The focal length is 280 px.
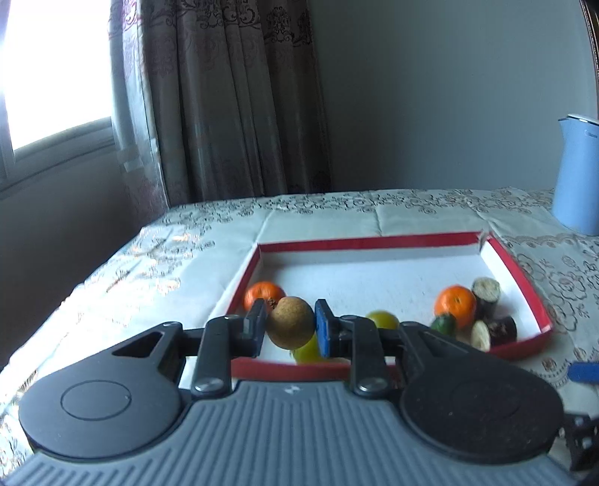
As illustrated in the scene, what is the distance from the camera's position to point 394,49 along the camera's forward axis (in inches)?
36.12

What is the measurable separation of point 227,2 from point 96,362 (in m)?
0.997

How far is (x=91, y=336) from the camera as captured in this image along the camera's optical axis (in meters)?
0.269

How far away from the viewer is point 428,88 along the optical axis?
0.924 meters

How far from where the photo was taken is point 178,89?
2.040 feet

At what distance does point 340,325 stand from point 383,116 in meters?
1.187

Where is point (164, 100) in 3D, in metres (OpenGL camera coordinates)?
(-0.326, 0.351, -0.597)

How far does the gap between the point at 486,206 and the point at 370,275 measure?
36.2 centimetres

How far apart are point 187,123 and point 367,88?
79.9 cm

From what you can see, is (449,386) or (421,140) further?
(421,140)

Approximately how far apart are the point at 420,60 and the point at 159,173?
1.061 meters

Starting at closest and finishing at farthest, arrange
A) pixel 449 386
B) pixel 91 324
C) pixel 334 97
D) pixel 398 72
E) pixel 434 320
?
pixel 449 386, pixel 434 320, pixel 91 324, pixel 398 72, pixel 334 97

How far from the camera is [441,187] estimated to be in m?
1.075

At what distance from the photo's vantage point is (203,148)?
701 millimetres

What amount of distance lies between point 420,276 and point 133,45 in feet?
2.705

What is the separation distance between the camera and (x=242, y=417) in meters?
0.052

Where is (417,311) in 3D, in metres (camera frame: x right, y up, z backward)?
(0.131, -0.077, -0.265)

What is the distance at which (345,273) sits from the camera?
33.9cm

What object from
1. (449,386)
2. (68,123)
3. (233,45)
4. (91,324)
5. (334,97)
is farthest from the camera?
(334,97)

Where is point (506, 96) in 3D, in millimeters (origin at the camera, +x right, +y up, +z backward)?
(859, 566, -760)

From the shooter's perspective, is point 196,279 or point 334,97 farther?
point 334,97

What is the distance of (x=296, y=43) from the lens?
102.6 cm

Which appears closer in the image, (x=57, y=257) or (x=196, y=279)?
(x=196, y=279)
